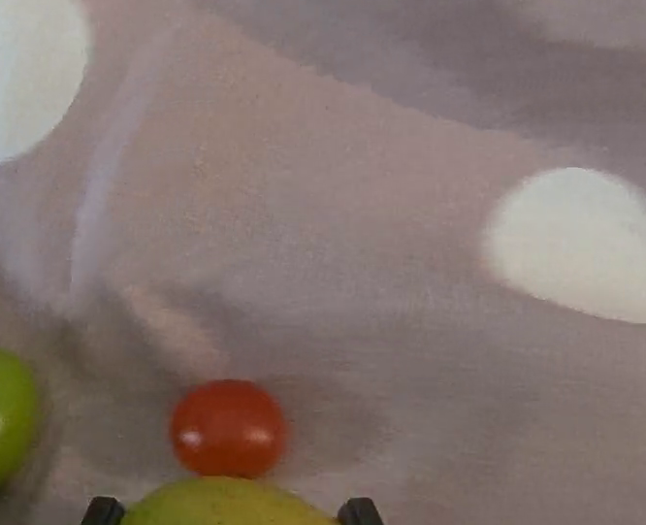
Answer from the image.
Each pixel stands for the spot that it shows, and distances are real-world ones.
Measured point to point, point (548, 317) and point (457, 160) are 57 millimeters apart.
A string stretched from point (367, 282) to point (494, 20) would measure 87 millimeters.
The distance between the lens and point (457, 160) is 186 millimeters.
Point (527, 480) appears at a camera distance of 140 millimeters.
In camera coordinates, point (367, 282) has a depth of 166 millimeters.
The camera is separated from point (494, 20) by 163 millimeters.
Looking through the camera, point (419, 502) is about 143 millimeters away.
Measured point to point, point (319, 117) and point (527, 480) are 119 millimeters apart.
